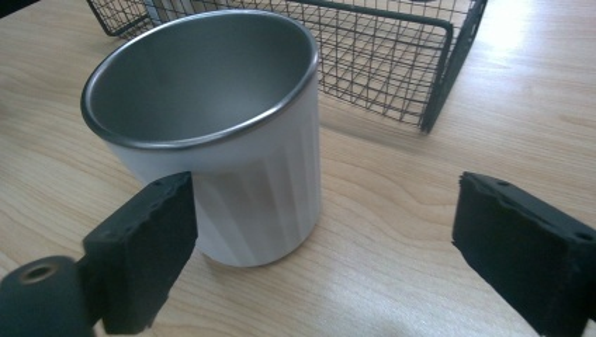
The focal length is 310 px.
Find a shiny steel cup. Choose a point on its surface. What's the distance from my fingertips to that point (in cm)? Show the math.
Where the fingertips would meet: pixel (321, 186), depth ≈ 11.2 cm
Shiny steel cup: pixel (200, 98), depth ≈ 15.7 cm
Ahead = object depth − fingertip depth = 15.7 − 11.2 = 4.5 cm
Right of the fingertips ≈ -5.9 cm
Down from the fingertips ≈ -4.2 cm
Distance = √(ahead² + right² + down²) = √(4.5² + (-5.9)² + (-4.2)²) = 8.5 cm
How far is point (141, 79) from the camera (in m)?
0.132
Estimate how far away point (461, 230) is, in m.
0.085
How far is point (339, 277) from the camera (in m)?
0.160
